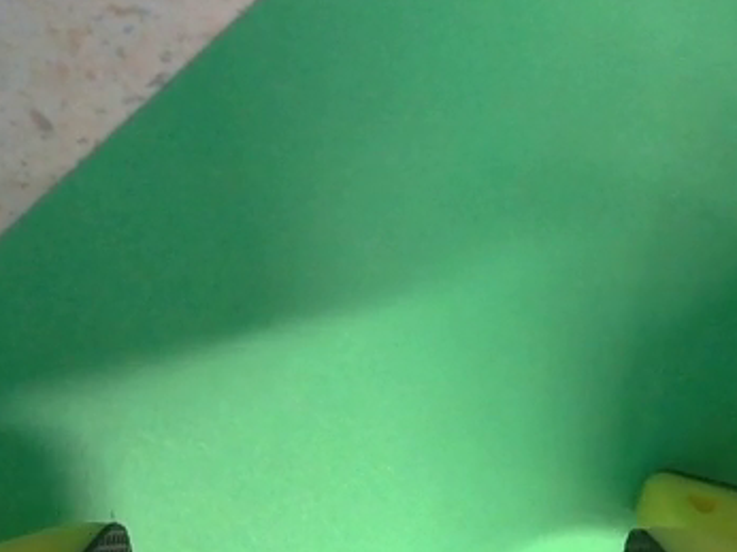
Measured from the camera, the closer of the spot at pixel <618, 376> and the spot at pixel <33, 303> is the spot at pixel <33, 303>.
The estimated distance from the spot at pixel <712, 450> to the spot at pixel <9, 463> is 13.9cm.
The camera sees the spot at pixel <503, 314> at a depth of 13.4cm.
